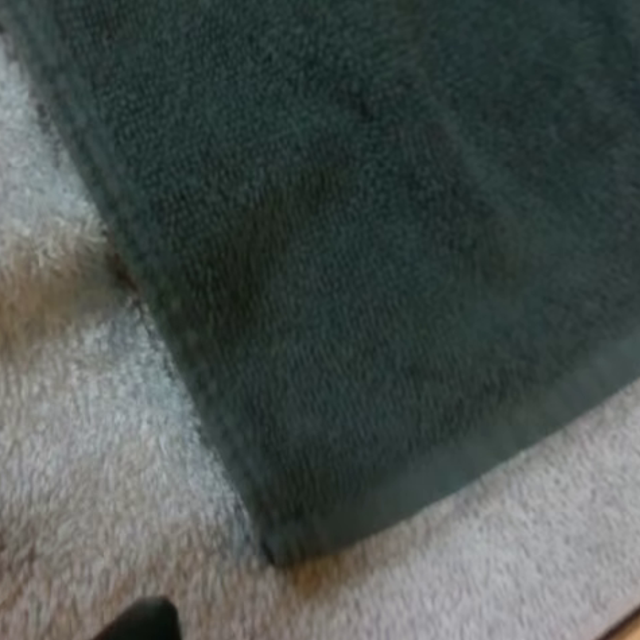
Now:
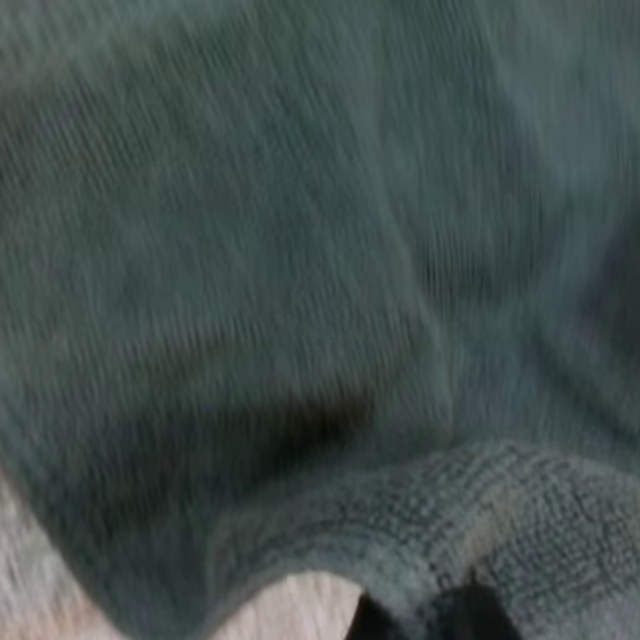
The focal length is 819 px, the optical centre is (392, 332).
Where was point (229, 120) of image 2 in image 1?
out of view
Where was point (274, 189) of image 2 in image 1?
out of view
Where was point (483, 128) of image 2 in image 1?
out of view
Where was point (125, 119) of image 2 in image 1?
out of view
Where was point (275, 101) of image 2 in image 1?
out of view
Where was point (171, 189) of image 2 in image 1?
out of view
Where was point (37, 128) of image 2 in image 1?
out of view
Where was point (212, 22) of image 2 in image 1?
out of view
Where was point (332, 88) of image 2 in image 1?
out of view
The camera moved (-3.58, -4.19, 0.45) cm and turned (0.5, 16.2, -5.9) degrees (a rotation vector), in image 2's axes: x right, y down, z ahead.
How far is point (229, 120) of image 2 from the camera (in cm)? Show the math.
In image 1: out of view, so can't triangulate
Estimated depth ≈ 12.3 cm
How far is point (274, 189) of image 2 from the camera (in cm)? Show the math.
In image 1: out of view, so can't triangulate
Estimated depth ≈ 12.6 cm
